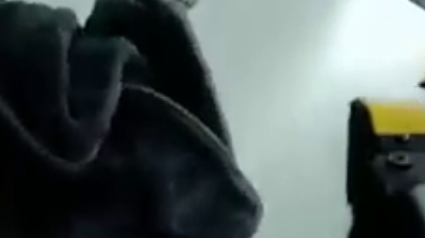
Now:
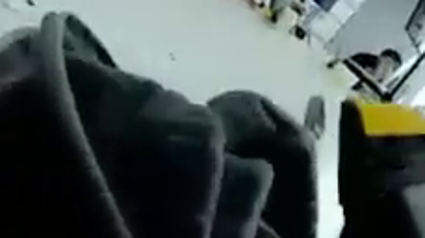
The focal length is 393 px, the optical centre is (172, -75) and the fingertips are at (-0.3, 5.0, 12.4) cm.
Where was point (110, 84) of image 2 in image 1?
out of view
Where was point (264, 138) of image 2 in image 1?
[134, 17]
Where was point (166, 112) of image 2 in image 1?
[28, 21]
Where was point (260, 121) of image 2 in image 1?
[129, 4]
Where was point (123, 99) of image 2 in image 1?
out of view
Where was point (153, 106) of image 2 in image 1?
[18, 20]
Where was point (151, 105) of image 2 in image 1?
[16, 19]
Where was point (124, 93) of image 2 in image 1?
out of view
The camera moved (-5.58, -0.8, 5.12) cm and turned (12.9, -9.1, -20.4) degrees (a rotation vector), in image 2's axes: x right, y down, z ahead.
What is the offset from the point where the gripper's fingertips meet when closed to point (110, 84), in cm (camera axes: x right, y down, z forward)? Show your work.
Same point in image 1: out of view, so can't triangulate
Depth by eye ~ 13.8 cm
Right of the camera ~ -2.3 cm
Down from the camera ~ 6.0 cm
Offset = (right, down, depth) - fingertips = (-2.3, 6.0, 13.8) - (-0.3, 5.0, 12.4) = (-2.0, 1.0, 1.4) cm
Is that point where the fingertips would close? maybe
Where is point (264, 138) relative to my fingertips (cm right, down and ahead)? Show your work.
Same point in image 1: (134, 17)
Lens distortion: too large to triangulate
Depth by eye ~ 17.8 cm
Right of the camera ~ 4.8 cm
Down from the camera ~ 11.0 cm
Offset = (right, down, depth) - fingertips = (4.8, 11.0, 17.8) - (-0.3, 5.0, 12.4) = (5.1, 6.0, 5.4) cm
Is that point where the fingertips would close? no
